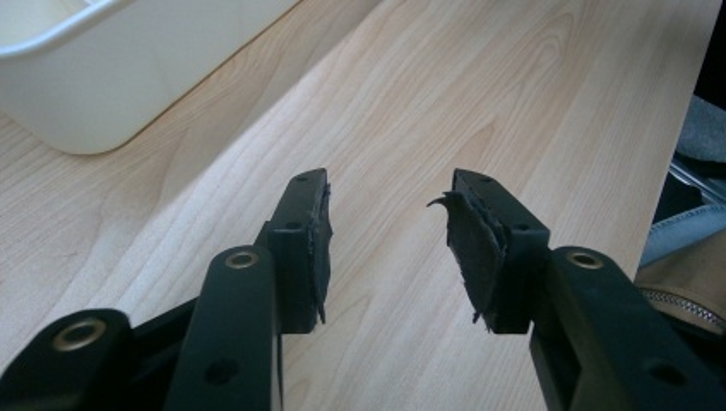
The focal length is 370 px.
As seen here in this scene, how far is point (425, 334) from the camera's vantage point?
18.5cm

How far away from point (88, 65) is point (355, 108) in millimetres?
135

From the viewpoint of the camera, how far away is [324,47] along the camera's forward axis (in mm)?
249

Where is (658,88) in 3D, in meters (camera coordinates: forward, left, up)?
(0.295, -0.236, 0.094)

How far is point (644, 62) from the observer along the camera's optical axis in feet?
1.00

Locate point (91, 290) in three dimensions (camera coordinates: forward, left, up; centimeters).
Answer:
(16.6, 12.2, -3.8)

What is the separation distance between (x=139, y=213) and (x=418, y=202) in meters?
0.15

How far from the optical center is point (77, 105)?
157mm

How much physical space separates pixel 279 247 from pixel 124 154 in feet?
0.53

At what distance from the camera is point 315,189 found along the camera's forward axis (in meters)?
0.09

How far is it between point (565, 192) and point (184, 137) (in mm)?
233

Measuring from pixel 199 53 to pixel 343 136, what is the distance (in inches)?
3.52

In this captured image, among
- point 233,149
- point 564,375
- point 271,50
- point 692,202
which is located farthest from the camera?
point 692,202

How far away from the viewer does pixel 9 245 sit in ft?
0.55

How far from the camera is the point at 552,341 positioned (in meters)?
0.07

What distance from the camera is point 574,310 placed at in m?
0.06

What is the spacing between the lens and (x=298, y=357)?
0.561ft

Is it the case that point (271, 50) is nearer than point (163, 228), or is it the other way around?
point (163, 228)

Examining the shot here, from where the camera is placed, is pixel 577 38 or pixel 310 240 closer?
pixel 310 240

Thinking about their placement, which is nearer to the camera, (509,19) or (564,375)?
(564,375)

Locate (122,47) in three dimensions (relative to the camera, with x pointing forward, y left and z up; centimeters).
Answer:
(15.4, 10.1, 6.6)

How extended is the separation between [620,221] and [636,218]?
1.3 cm

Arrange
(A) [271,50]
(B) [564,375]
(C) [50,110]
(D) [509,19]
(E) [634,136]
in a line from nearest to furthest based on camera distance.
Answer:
(B) [564,375] < (C) [50,110] < (A) [271,50] < (E) [634,136] < (D) [509,19]
